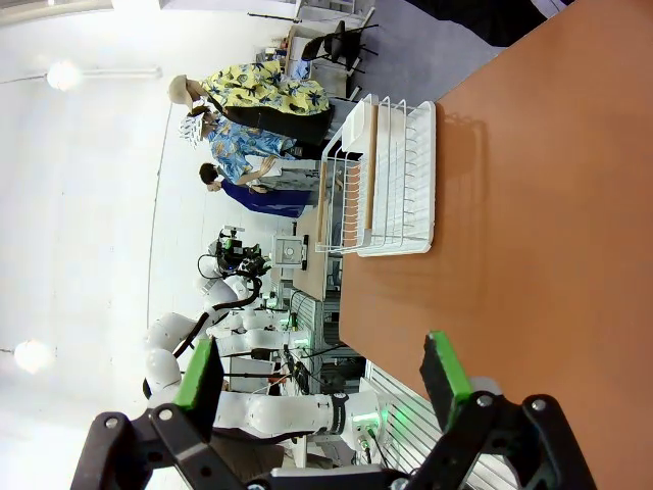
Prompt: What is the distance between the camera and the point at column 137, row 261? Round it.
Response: 169 in

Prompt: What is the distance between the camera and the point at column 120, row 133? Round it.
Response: 164 in

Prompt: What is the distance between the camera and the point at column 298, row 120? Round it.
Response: 80 in

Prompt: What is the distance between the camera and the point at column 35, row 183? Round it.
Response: 143 in

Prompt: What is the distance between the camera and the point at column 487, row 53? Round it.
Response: 71 in

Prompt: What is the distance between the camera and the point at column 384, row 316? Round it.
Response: 35 in

